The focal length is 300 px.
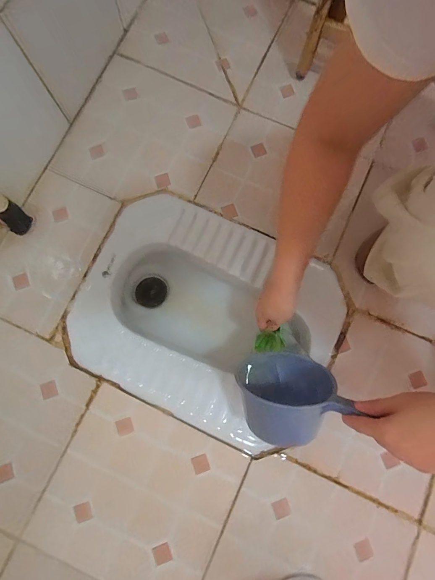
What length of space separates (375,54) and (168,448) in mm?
581

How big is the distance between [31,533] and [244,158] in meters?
0.778

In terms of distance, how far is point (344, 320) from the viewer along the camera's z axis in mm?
578

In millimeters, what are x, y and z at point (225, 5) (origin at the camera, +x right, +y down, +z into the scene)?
(18, -628, 667)

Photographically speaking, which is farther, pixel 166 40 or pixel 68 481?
pixel 166 40

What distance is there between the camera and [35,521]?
50.4 cm

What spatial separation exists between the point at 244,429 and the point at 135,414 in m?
0.195

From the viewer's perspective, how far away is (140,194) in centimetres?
61.5

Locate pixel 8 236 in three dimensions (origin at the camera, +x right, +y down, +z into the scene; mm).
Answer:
(-410, -106, 593)

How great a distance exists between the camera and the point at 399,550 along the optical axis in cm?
50.3

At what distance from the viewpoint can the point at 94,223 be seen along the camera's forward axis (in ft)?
1.989

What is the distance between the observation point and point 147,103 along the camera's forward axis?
649mm

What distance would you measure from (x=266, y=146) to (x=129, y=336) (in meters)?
0.474

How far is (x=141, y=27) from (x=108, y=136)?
257 millimetres

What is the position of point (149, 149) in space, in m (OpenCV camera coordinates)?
(-0.142, -0.296, 0.635)

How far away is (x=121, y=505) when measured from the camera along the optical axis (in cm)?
50.3

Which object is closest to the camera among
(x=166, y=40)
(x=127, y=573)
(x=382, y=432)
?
(x=382, y=432)

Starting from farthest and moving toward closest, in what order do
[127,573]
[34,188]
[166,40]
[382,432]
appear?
[166,40]
[34,188]
[127,573]
[382,432]

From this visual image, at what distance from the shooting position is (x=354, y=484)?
526 mm

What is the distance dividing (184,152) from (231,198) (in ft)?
0.468

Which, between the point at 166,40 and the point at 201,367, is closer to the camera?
the point at 201,367

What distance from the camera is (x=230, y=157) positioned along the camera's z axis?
630 mm
